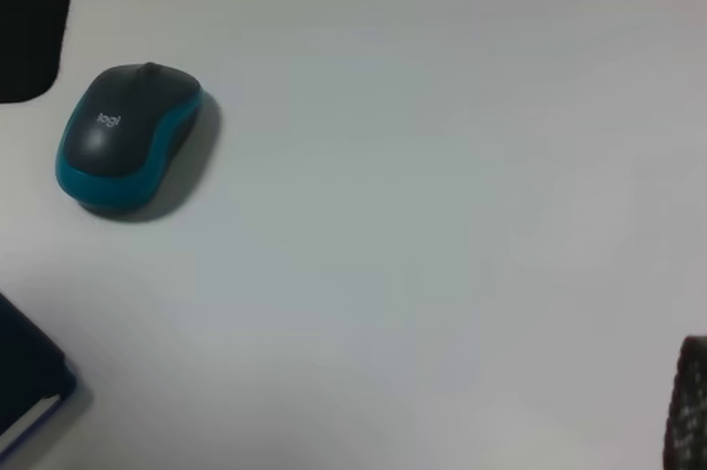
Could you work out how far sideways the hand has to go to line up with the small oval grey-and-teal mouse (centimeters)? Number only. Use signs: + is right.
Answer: -8
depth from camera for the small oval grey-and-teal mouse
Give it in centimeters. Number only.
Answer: 43
